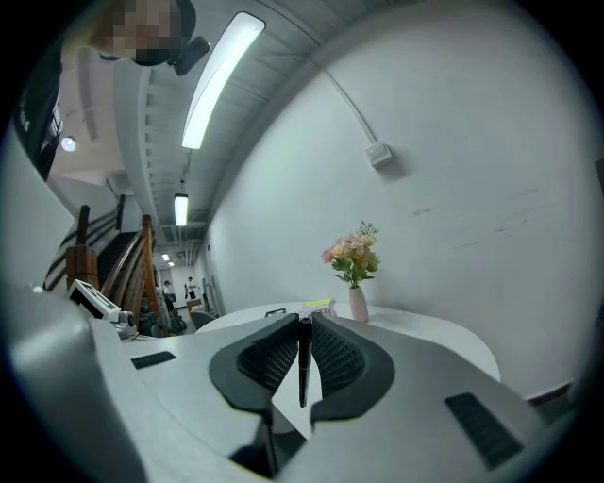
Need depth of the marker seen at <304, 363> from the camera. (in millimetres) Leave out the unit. 107
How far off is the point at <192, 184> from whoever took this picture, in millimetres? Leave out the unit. 1993
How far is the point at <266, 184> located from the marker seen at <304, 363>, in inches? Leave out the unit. 47.3
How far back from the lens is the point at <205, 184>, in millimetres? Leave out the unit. 2108
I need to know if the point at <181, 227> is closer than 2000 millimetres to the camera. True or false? false
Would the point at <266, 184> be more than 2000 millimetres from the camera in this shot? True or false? false
